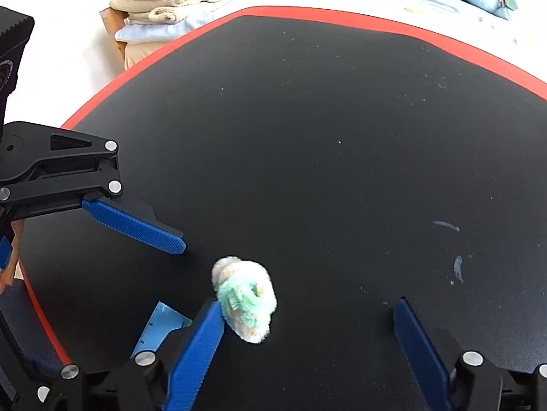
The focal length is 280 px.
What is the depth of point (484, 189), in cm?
15.5
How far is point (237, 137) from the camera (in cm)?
18.6
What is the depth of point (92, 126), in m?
0.225
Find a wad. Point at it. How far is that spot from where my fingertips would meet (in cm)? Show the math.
Where the fingertips would meet: pixel (309, 308), depth ≈ 12.9 cm
Wad: pixel (245, 298), depth ≈ 11.0 cm
Ahead = object depth − fingertip depth = 11.0 − 12.9 = -1.9 cm
Right of the fingertips ≈ -2.6 cm
Down from the fingertips ≈ -0.9 cm
Distance = √(ahead² + right² + down²) = √((-1.9)² + (-2.6)² + (-0.9)²) = 3.3 cm
